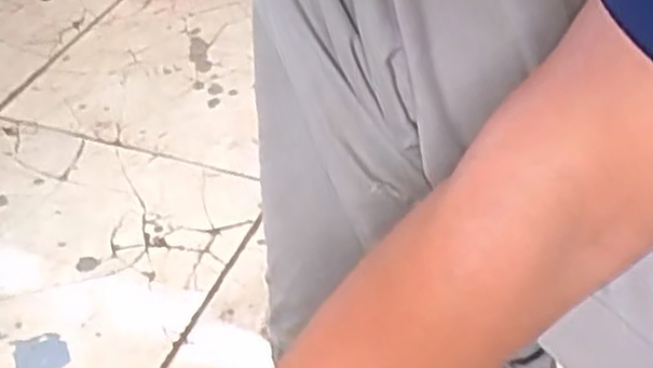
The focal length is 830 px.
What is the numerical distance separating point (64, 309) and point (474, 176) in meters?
0.57

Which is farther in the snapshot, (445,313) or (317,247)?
(317,247)

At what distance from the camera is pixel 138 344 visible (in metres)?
0.74

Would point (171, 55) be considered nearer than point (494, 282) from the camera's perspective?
No

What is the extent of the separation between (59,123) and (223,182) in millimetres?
238

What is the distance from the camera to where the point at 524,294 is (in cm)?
30.5

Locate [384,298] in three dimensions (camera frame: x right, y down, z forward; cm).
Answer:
(2.0, 4.1, 31.1)

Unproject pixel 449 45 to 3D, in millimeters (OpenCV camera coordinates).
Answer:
(49, -57, 353)

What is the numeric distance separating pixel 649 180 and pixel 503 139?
0.04m

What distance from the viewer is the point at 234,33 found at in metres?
1.18

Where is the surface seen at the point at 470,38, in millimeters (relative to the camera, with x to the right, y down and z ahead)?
(57, -60, 354)

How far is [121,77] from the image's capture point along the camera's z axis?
1.08 metres

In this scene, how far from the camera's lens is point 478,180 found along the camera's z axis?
29.6cm

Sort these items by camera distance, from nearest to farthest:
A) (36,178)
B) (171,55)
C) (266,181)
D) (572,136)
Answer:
1. (572,136)
2. (266,181)
3. (36,178)
4. (171,55)

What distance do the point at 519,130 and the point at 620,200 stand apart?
39mm

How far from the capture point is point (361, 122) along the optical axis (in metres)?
0.39

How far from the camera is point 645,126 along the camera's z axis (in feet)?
0.90

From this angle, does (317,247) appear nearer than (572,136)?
No

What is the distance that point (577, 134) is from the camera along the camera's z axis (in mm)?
282

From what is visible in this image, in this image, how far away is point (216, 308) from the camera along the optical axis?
0.78m

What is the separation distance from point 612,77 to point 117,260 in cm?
63.2

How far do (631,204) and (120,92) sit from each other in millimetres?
855

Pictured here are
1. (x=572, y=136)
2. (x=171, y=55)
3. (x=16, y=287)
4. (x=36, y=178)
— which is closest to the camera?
(x=572, y=136)
